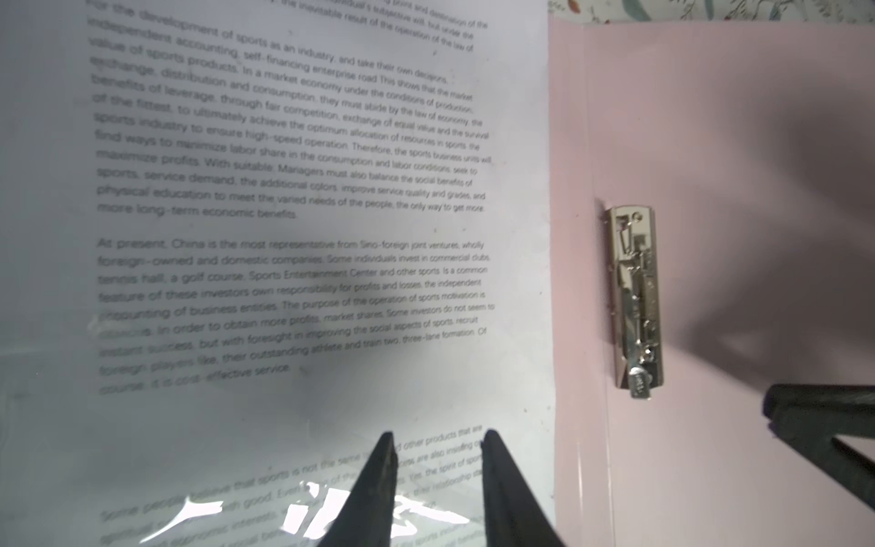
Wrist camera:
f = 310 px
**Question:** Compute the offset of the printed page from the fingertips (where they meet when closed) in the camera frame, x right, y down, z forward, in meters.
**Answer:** [-0.062, -0.071, 0.025]

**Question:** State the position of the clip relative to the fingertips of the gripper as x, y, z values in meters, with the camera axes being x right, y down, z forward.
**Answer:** [0.110, -0.016, 0.074]

